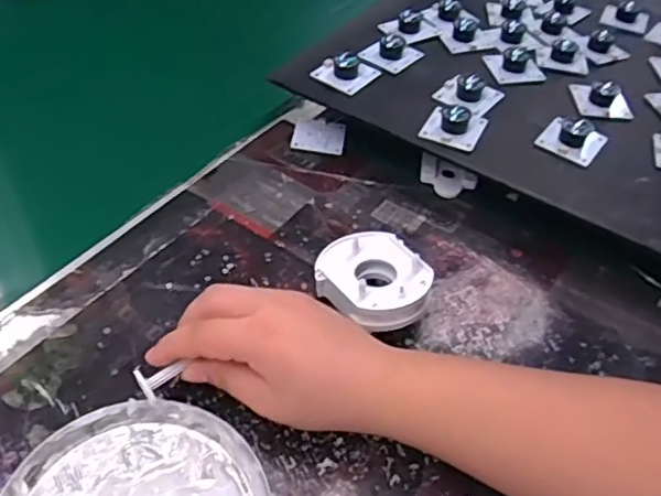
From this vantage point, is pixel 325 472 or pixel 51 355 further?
pixel 51 355

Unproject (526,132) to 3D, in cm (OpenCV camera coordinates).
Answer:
(15.2, -8.9, 50.5)

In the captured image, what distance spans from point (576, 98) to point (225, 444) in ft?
1.296

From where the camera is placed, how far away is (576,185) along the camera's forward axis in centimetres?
46.3

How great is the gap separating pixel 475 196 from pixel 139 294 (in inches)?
10.26

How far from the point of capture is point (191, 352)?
0.331 metres

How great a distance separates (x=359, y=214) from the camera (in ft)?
1.586

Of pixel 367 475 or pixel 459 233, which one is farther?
pixel 459 233

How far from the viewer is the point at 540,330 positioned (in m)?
0.415

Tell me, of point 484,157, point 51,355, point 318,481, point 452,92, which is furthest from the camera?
point 452,92

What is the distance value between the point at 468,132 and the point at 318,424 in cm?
26.5

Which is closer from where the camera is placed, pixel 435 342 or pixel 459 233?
pixel 435 342

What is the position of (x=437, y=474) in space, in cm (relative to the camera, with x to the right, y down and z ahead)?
(5.7, 12.0, 34.3)

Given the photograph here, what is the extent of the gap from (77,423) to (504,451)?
0.216 metres

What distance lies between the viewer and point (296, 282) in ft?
1.416

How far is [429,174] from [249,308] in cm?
23.5

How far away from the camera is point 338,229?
18.43 inches

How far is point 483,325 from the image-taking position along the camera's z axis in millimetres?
416

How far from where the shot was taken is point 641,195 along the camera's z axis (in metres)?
0.452

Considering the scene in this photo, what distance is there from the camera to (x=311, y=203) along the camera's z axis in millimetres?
487

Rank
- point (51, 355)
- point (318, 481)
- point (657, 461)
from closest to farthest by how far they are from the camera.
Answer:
1. point (657, 461)
2. point (318, 481)
3. point (51, 355)

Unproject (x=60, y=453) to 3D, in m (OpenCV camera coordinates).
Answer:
(-0.141, 0.107, 0.339)

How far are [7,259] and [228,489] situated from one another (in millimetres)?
883
